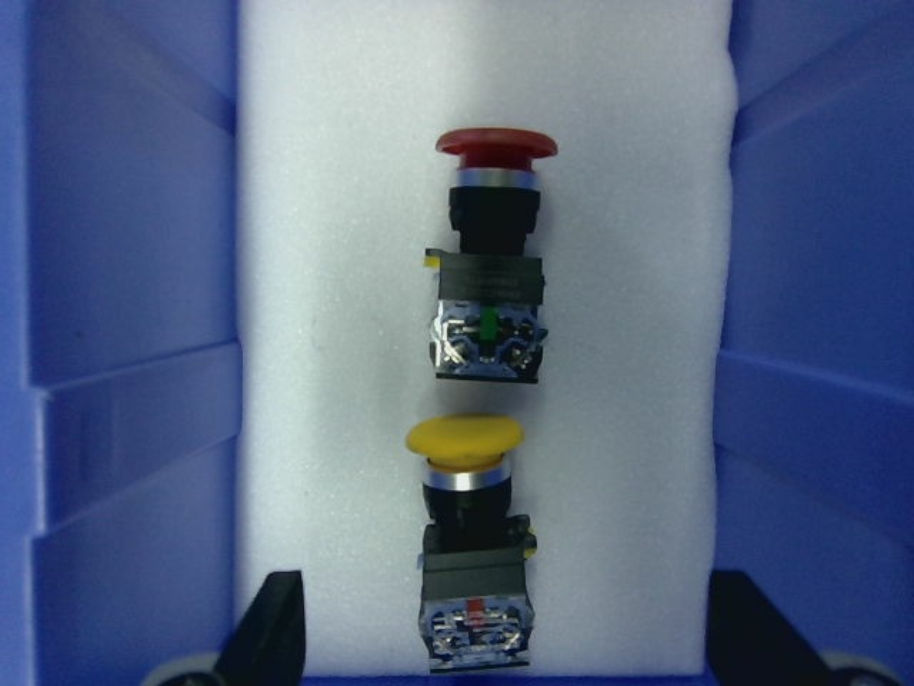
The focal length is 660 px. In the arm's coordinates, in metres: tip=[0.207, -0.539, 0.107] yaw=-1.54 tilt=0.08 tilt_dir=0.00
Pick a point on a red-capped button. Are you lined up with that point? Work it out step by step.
Red-capped button: at (494, 286)
Where the gripper would land: (500, 519)
Offset right in the picture ≈ -0.001 m
Offset up in the picture ≈ 0.074 m
Picture right, in the arm's axes = (cos(yaw), sin(yaw)) = (cos(-1.54), sin(-1.54)) = (0.031, -1.000)
Picture up, in the arm's axes = (-sin(yaw), cos(yaw)) = (1.000, 0.031)
Move = offset right × picture right + offset up × picture up = -0.001 × (0.031, -1.000) + 0.074 × (1.000, 0.031) = (0.074, 0.003) m
Goal = tip + move = (0.207, -0.539) + (0.074, 0.003) = (0.281, -0.536) m
Length of the move = √(0.074² + 0.003²) = 0.074 m
Lined up (within 0.02 m)? 0.074 ≥ 0.02, so no
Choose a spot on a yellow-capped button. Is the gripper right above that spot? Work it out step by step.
Yellow-capped button: at (464, 543)
Where the gripper would land: (500, 519)
Offset right in the picture ≈ -0.011 m
Offset up in the picture ≈ -0.008 m
Picture right, in the arm's axes = (cos(yaw), sin(yaw)) = (cos(-1.54), sin(-1.54)) = (0.031, -1.000)
Picture up, in the arm's axes = (-sin(yaw), cos(yaw)) = (1.000, 0.031)
Move = offset right × picture right + offset up × picture up = -0.011 × (0.031, -1.000) + (-0.008) × (1.000, 0.031) = (-0.008, 0.011) m
Goal = tip + move = (0.207, -0.539) + (-0.008, 0.011) = (0.199, -0.528) m
Length of the move = √((-0.008)² + 0.011²) = 0.014 m
Lined up (within 0.02 m)? 0.014 < 0.02, so yes
